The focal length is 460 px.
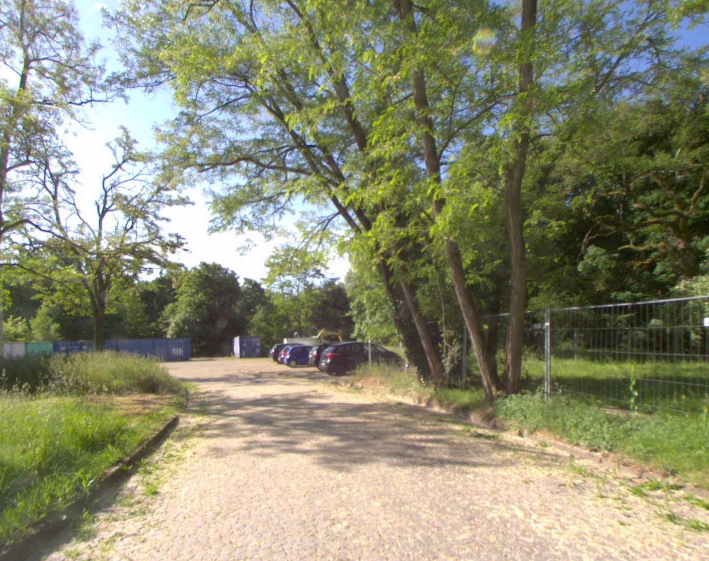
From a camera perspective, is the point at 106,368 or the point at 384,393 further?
the point at 106,368

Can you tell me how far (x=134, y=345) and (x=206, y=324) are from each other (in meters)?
16.5

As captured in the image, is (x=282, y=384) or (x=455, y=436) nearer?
(x=455, y=436)

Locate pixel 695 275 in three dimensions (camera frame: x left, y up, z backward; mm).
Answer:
(-18413, 132, -25597)

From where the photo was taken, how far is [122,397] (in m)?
15.0

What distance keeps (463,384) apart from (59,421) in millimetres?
8861

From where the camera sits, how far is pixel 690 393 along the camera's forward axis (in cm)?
1083

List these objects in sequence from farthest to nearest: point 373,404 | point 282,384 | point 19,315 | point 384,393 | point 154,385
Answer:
point 19,315 → point 282,384 → point 154,385 → point 384,393 → point 373,404

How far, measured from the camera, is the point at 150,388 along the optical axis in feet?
51.7

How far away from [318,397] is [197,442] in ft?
20.5

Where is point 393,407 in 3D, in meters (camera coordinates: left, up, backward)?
(-0.98, -3.24, -11.26)

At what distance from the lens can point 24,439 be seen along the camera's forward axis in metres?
5.14

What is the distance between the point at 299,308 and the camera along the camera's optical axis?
66.6 m

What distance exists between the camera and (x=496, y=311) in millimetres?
14256

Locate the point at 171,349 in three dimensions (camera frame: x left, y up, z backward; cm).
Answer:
(2024, -757, -4899)

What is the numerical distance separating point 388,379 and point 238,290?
53.8 meters

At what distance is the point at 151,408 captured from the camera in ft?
40.1

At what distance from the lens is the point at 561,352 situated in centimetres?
2863

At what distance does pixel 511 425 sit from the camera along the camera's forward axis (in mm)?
7742

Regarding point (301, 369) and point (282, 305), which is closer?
point (301, 369)

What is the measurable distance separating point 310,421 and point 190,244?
20.7 m

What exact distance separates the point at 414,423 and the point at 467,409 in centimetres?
124

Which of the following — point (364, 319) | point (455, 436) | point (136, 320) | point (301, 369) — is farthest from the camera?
point (136, 320)
